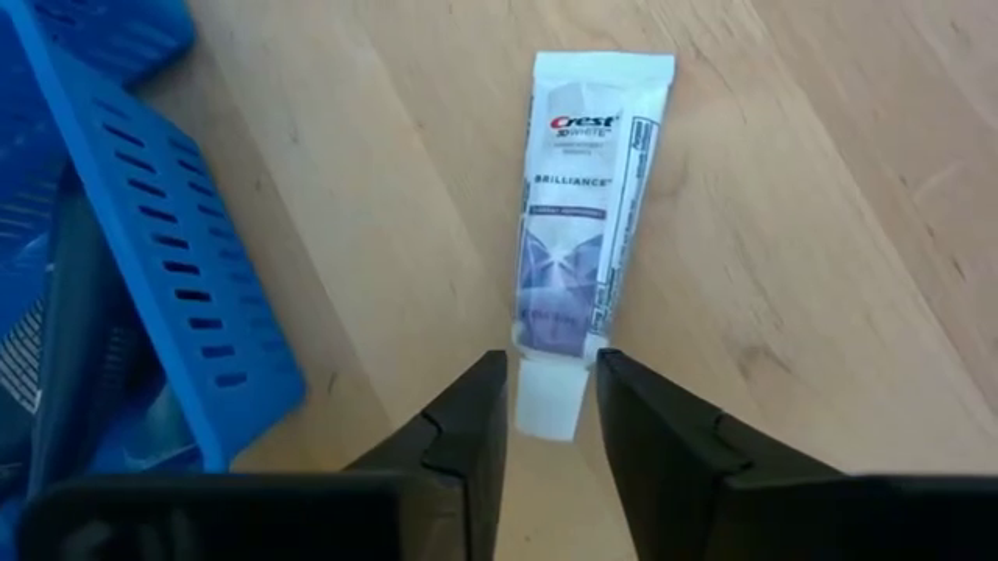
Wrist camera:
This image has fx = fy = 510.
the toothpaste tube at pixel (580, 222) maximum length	10.2 cm.
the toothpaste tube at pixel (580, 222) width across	2.8 cm.
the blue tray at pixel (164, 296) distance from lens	10.1 cm.
